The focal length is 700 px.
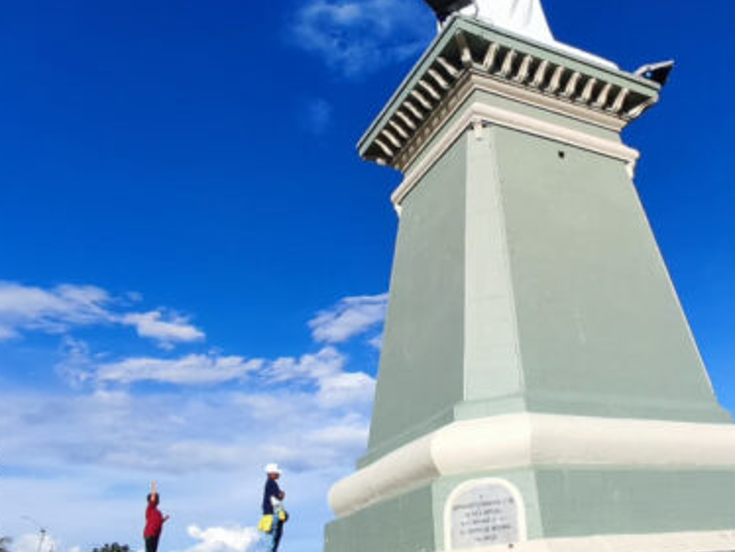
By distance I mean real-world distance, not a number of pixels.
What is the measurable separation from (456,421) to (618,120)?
4031mm

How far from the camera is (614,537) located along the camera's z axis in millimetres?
4676

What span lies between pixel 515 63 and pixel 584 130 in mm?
1041

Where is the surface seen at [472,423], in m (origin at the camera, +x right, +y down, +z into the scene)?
(0.78, 1.03, 4.96)

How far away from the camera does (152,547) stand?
1513 centimetres

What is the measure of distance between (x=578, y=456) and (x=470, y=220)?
218cm

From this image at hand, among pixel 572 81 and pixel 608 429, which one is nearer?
pixel 608 429

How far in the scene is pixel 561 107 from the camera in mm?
6871

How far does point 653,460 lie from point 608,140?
11.2ft

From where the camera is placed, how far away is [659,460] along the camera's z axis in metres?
5.17

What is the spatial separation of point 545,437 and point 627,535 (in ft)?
2.84

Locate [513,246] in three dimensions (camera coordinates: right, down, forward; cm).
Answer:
(128, -27, 579)

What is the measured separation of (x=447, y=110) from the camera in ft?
23.0

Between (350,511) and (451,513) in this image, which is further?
(350,511)

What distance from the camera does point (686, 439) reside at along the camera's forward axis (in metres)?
5.33

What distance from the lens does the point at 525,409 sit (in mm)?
4938

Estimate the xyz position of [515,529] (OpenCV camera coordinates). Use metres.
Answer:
(1.01, 1.65, 4.59)

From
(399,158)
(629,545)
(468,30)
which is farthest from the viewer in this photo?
(399,158)

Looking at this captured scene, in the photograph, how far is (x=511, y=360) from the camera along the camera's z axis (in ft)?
17.4

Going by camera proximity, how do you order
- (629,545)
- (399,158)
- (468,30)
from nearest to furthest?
(629,545) < (468,30) < (399,158)

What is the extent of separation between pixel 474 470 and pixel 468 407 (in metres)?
0.46

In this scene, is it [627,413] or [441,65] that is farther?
[441,65]

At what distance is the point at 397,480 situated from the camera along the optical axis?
5.50 m
